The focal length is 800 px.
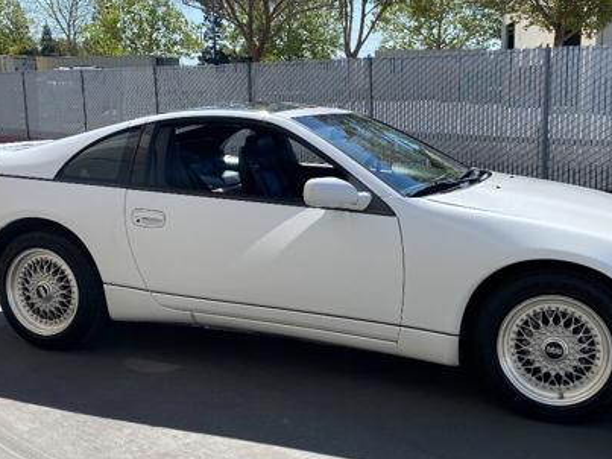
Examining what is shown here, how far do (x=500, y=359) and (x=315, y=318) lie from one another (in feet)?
3.21

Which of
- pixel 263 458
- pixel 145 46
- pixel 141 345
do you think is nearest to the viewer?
pixel 263 458

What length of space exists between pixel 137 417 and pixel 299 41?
49479 mm

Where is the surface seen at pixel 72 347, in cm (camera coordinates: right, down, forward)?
(-144, 72, 502)

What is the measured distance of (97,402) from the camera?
428 cm

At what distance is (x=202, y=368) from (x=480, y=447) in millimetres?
1806

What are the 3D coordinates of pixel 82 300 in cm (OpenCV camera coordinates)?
(-133, 42, 488)

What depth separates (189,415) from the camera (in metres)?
4.08

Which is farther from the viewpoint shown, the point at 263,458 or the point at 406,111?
the point at 406,111

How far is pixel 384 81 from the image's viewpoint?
1347 cm

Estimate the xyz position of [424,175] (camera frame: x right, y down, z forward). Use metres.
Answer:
(0.67, -0.31, 4.50)

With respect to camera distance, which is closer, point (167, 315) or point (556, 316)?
point (556, 316)

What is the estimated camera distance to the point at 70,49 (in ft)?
171

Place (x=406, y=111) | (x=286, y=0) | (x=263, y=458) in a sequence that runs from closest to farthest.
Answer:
(x=263, y=458) < (x=406, y=111) < (x=286, y=0)

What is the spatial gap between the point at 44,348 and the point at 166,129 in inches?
62.0

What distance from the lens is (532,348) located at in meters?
3.77

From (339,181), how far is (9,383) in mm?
2197

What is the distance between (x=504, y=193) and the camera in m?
4.30

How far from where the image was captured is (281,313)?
169 inches

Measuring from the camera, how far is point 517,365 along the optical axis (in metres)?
3.82

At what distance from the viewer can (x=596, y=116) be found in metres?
10.7

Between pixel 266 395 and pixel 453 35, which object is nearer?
pixel 266 395

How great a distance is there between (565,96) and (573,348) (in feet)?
26.6
